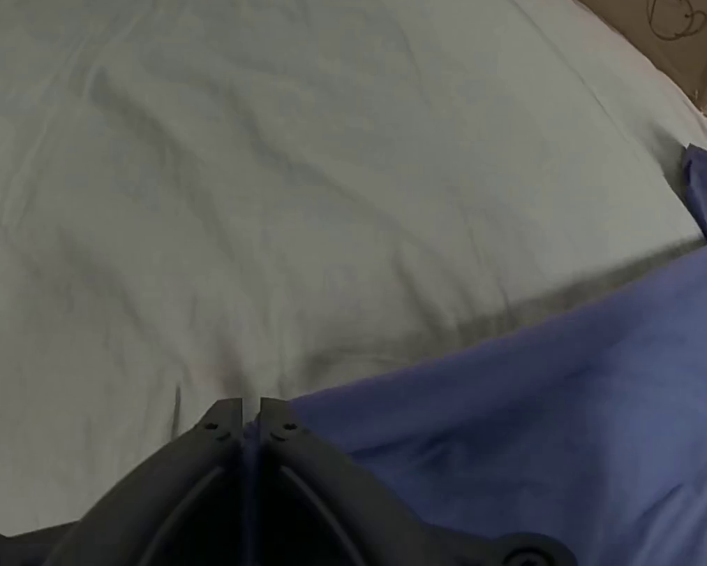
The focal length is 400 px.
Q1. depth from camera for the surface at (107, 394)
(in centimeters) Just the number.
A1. 13.8

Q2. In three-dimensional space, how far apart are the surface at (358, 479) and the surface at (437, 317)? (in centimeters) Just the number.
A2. 12.1

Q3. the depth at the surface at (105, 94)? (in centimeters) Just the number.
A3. 22.4

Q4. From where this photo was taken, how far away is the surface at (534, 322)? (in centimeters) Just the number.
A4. 19.8

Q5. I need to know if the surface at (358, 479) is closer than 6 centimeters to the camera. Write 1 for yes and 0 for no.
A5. 0

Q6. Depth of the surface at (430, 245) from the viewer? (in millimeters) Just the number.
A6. 209

